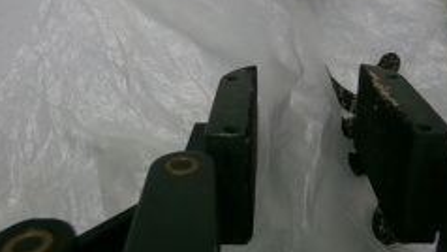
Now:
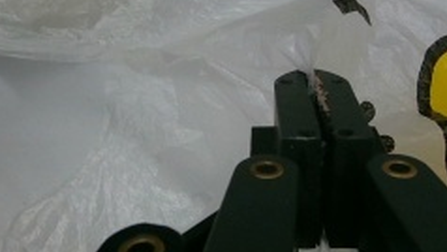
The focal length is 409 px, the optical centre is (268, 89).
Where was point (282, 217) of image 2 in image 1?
on the gripper
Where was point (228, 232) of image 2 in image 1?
on the gripper
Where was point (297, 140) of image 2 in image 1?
on the gripper
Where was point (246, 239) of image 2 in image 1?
on the gripper
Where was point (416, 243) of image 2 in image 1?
on the gripper
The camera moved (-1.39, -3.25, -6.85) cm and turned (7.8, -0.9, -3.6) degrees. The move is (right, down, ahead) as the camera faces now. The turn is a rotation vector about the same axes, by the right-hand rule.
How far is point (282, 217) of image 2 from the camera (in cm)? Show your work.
Match in image 1: it moves with the camera, so can't triangulate
Estimated depth ≈ 6.2 cm
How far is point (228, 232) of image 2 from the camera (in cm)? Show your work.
Match in image 1: it moves with the camera, so can't triangulate
Estimated depth ≈ 5.9 cm
